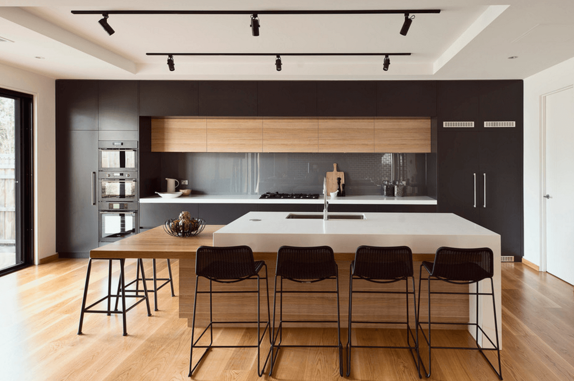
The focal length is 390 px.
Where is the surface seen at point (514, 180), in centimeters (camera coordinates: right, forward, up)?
(325, 554, 15)

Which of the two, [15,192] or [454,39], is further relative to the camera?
[15,192]

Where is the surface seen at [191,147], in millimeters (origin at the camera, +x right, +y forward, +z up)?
(-1471, 6102, 660)

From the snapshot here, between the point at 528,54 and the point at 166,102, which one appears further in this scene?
the point at 166,102

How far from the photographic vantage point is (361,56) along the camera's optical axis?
498cm

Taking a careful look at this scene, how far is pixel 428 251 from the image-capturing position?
295 cm

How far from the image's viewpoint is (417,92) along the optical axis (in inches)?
220

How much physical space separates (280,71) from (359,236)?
316 cm

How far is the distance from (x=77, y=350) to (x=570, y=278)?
507 centimetres

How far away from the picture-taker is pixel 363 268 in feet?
8.80

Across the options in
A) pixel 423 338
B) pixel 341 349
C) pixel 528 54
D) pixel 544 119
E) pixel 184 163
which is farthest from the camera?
pixel 184 163

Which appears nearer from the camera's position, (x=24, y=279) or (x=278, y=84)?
(x=24, y=279)

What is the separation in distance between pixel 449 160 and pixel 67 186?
560 cm

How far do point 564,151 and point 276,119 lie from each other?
375 centimetres

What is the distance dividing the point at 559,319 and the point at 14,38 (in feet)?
19.0

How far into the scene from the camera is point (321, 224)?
339cm

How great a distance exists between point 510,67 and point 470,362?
3.72m

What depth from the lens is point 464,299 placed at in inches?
127

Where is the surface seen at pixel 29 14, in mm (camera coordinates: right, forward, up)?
(-2351, 3611, 1607)

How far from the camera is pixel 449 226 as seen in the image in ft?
10.8

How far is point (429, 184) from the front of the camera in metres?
6.08

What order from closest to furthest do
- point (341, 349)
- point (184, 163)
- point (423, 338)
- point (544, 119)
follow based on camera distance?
point (341, 349) < point (423, 338) < point (544, 119) < point (184, 163)

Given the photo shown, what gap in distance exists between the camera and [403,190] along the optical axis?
611 cm
